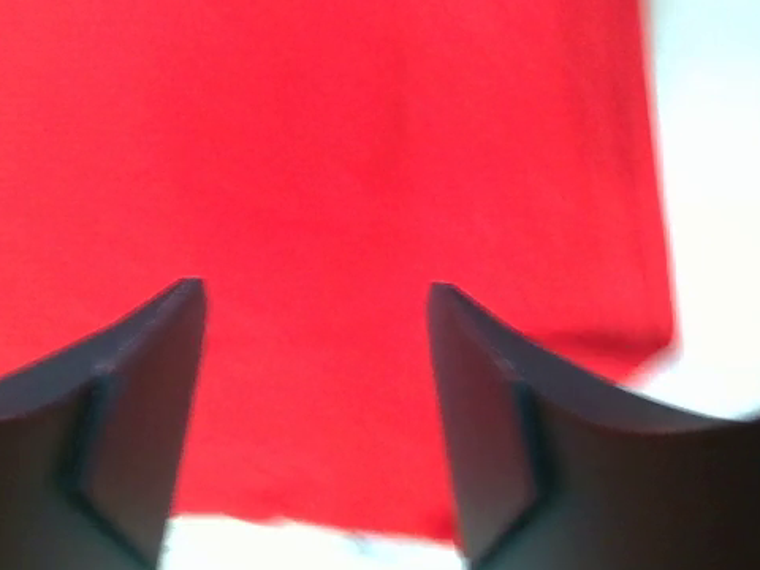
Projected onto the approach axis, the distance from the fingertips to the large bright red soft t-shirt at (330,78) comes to 6.2 in.
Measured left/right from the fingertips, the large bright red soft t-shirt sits 0.2 in right.
